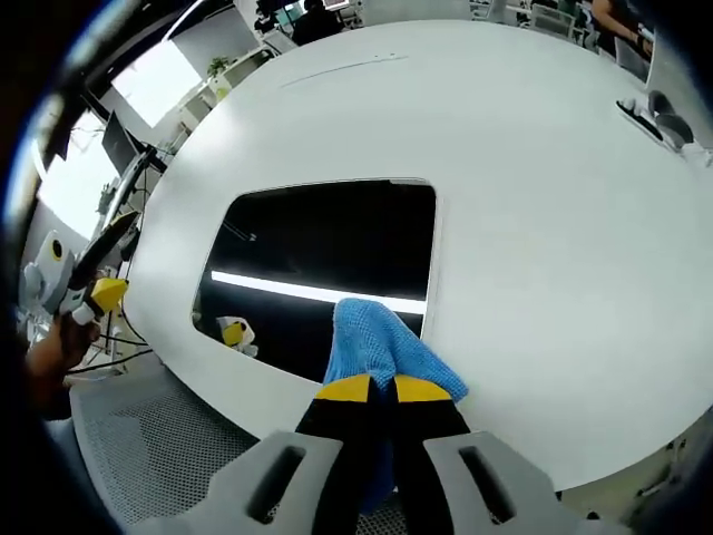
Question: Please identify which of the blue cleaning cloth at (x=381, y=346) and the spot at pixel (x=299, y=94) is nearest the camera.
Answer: the blue cleaning cloth at (x=381, y=346)

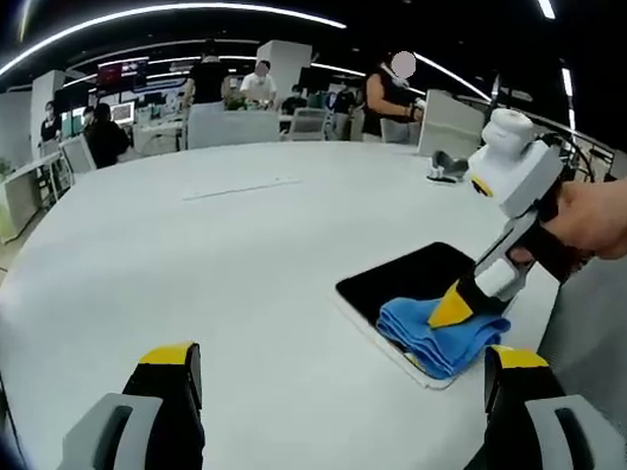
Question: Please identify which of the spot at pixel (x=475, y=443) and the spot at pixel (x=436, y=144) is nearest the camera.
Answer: the spot at pixel (x=475, y=443)

